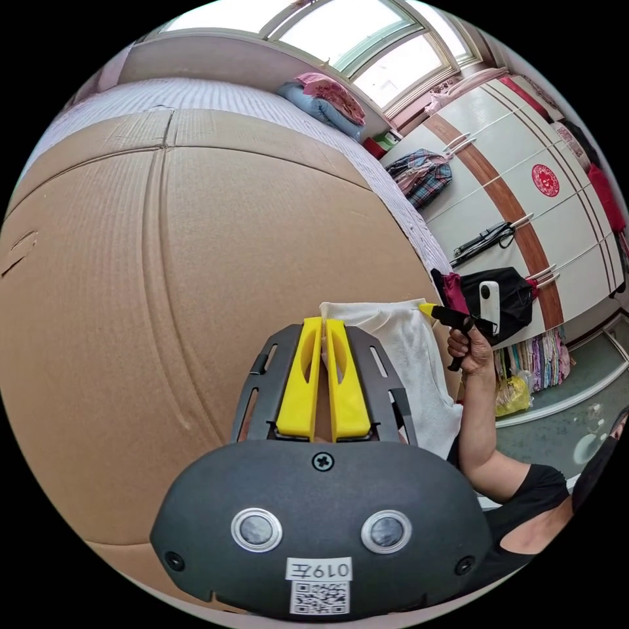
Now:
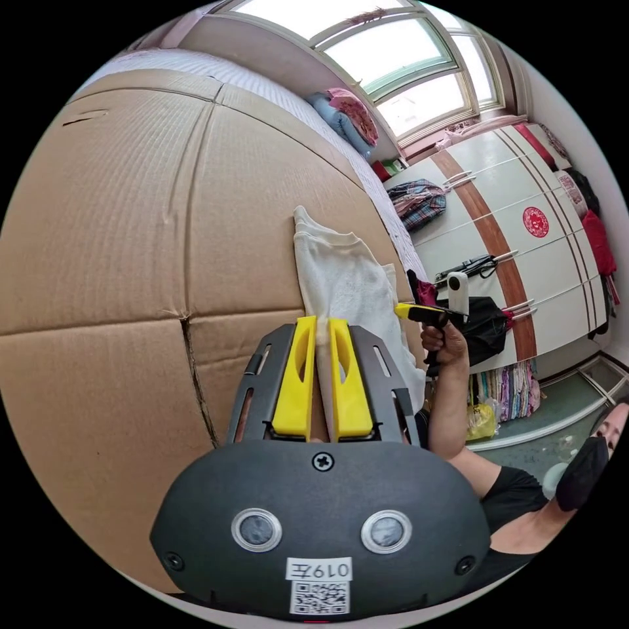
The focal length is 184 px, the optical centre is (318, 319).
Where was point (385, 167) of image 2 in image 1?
[378, 143]
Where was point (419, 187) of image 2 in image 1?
[419, 158]
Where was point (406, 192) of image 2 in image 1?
[407, 166]
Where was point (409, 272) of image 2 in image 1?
[433, 272]
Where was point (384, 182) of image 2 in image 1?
[381, 159]
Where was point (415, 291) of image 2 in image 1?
[442, 291]
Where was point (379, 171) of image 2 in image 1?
[373, 148]
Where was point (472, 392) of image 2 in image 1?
[504, 365]
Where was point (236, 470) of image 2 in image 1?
on the gripper
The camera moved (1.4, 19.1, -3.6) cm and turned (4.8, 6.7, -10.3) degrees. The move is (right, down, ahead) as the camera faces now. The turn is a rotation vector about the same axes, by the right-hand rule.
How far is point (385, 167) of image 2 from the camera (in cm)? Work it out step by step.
Same point in image 1: (378, 143)
Lens distortion: too large to triangulate
Depth: about 246.3 cm
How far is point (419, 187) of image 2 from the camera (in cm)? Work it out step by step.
Same point in image 1: (419, 158)
Lens distortion: too large to triangulate
Depth: about 199.5 cm
